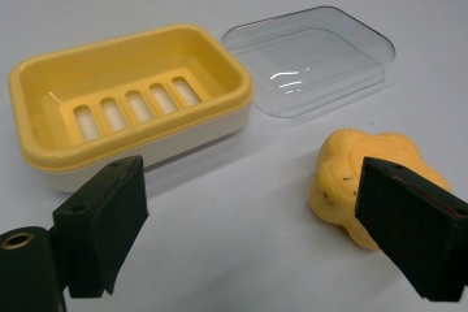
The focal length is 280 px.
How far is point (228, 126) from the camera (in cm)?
17.2
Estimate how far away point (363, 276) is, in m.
0.14
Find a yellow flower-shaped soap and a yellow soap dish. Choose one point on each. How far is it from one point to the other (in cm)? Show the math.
Yellow flower-shaped soap: pixel (338, 180), depth ≈ 13.2 cm
Yellow soap dish: pixel (130, 107), depth ≈ 18.9 cm
Difference across the image ≈ 12.4 cm
Depth difference = 18.9 - 13.2 = 5.7 cm
Straight-line distance = √(difference across the image² + depth difference²) = √(12.4² + 5.7²) = 13.6 cm
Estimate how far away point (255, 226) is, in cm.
15.0
